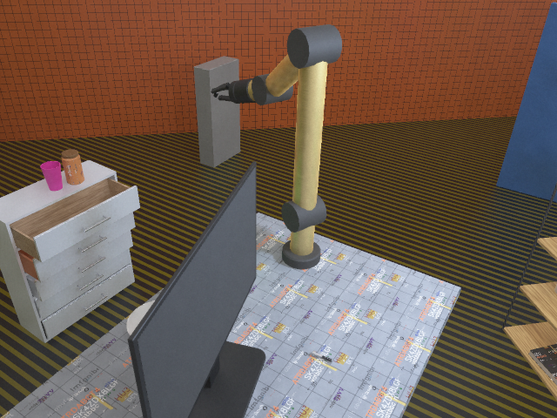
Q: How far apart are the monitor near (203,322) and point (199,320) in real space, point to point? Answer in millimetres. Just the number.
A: 22
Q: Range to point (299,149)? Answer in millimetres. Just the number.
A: 1254
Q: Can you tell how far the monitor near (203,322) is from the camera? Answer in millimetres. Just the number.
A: 912
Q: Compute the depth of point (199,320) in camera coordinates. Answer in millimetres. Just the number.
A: 891
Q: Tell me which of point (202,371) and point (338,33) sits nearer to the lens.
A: point (202,371)
